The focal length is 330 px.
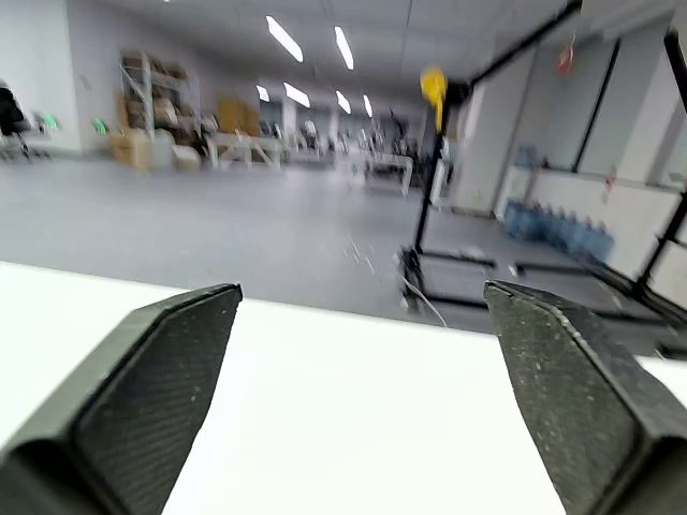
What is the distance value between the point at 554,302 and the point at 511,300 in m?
0.012

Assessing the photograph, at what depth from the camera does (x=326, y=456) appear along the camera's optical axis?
253 millimetres

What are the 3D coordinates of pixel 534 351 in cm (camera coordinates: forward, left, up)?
(7.5, -4.1, -1.8)

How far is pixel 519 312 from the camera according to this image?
8.1 cm

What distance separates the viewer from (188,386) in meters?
0.072

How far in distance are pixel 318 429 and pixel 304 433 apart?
12 mm

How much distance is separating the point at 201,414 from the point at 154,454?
1.6 centimetres

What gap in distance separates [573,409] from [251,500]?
0.228 metres

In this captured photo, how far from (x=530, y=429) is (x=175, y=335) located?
0.082 m

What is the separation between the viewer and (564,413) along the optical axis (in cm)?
6.4

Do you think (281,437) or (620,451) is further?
(281,437)

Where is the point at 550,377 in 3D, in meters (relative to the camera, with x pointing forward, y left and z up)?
(0.069, -0.041, -0.022)

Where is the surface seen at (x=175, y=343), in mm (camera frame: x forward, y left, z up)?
(68, 37, -15)

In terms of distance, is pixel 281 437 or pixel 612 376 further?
pixel 281 437

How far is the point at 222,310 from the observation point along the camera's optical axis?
0.288 feet

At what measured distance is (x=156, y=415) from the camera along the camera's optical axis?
62mm

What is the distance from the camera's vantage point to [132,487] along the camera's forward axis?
5.6 centimetres

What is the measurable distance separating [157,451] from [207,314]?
3.0cm

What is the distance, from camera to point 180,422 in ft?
0.227

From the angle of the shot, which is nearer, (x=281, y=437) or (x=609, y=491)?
(x=609, y=491)

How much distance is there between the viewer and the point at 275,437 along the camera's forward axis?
264 mm
